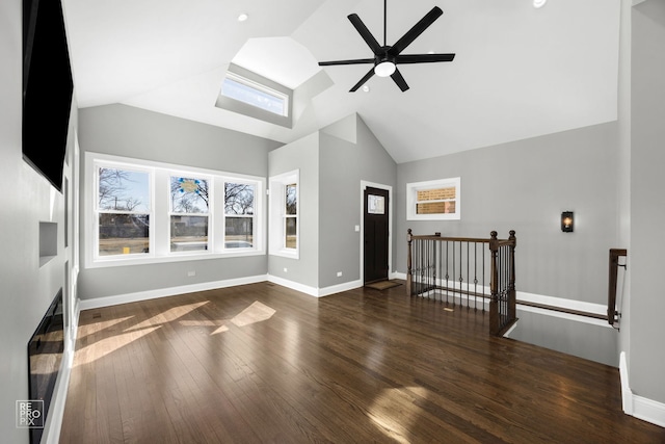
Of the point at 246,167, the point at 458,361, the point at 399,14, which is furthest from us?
the point at 246,167

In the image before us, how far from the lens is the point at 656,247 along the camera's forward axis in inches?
70.8

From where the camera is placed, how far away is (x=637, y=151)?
1.85 meters

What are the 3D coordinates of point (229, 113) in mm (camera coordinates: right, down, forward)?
(-1964, -2053, 5164)

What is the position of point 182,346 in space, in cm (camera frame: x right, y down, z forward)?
(-163, 135, 295)

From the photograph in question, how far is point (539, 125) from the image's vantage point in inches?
176

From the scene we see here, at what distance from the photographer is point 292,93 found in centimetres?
630

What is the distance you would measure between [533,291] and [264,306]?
4.57 metres

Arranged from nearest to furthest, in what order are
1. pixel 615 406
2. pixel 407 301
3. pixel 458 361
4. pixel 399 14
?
1. pixel 615 406
2. pixel 458 361
3. pixel 399 14
4. pixel 407 301

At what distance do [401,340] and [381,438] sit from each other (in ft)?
4.90

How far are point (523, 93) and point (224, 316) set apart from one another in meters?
5.53

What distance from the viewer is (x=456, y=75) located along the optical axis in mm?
4254

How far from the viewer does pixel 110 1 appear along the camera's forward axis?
1.92m

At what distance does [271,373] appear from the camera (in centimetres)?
245

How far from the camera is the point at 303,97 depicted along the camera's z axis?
6.00 metres

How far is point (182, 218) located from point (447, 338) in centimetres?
476

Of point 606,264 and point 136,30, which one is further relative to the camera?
point 606,264

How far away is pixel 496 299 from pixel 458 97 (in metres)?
3.30

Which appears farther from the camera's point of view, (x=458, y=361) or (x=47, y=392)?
(x=458, y=361)

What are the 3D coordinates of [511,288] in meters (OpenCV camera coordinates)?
(2.61, 0.97, 3.96)

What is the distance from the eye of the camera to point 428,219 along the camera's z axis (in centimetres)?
609

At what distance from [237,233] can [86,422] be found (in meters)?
4.08

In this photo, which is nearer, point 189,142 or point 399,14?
point 399,14
